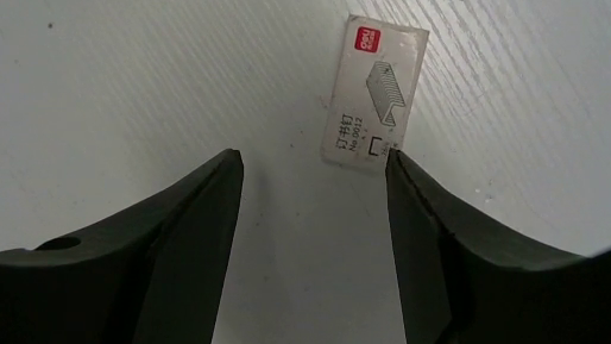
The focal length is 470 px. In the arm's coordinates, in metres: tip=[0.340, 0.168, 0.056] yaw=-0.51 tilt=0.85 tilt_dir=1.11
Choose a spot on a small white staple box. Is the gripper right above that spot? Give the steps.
Small white staple box: pixel (373, 92)
Going straight down, the gripper lands at: (320, 150)
Error right in the picture ≈ 0.020 m
Error up in the picture ≈ 0.022 m
Picture right, in the arm's axes = (cos(yaw), sin(yaw)) = (cos(-0.51), sin(-0.51)) = (0.873, -0.488)
Picture up, in the arm's axes = (-sin(yaw), cos(yaw)) = (0.488, 0.873)
Move = error right × picture right + error up × picture up = 0.020 × (0.873, -0.488) + 0.022 × (0.488, 0.873) = (0.028, 0.009) m
New position = tip + move = (0.340, 0.168) + (0.028, 0.009) = (0.368, 0.177) m
Distance to move = √(0.028² + 0.009²) = 0.029 m
Lined up (within 0.02 m)? 0.029 ≥ 0.02, so no
